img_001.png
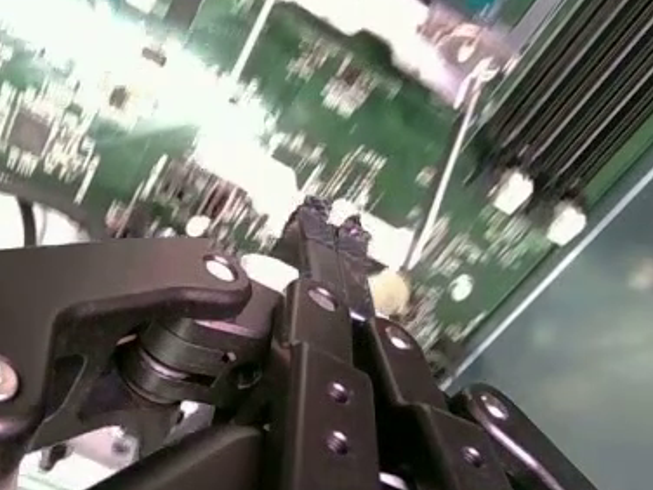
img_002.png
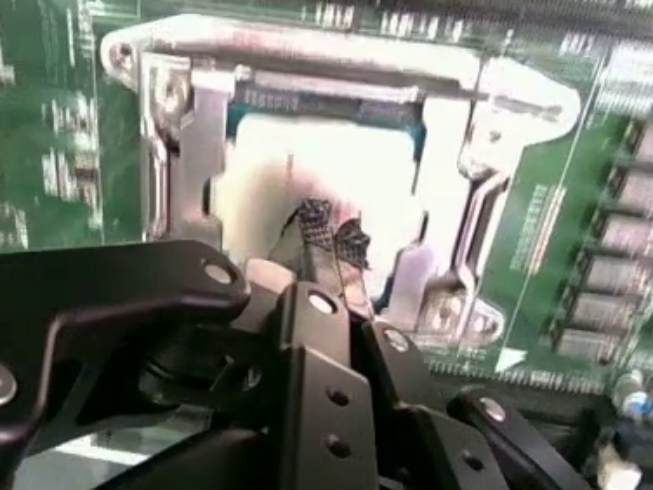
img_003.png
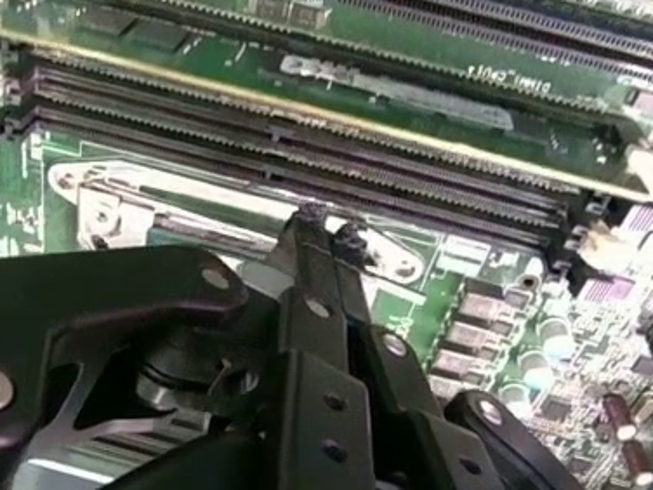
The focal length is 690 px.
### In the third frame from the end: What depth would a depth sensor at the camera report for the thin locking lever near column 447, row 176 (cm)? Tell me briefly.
Close to 21.9 cm.

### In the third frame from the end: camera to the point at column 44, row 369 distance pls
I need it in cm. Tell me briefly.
I'd estimate 7.3 cm.

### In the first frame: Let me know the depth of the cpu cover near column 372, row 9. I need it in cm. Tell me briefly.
It's 18.8 cm away.

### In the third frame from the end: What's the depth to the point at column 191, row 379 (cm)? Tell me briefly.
The point at column 191, row 379 sits about 11.1 cm away.

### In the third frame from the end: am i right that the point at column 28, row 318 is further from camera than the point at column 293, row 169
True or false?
false

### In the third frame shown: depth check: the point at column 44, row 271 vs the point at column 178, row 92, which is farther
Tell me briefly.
The point at column 178, row 92 is farther.

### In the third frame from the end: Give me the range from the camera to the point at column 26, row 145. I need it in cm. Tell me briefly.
Somewhere near 20.7 cm.

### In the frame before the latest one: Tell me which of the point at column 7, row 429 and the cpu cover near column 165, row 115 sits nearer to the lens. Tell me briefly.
It looks like the point at column 7, row 429 is nearer.

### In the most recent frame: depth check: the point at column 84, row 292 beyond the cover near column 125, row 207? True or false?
false

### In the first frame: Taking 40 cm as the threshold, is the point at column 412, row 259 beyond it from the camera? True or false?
false

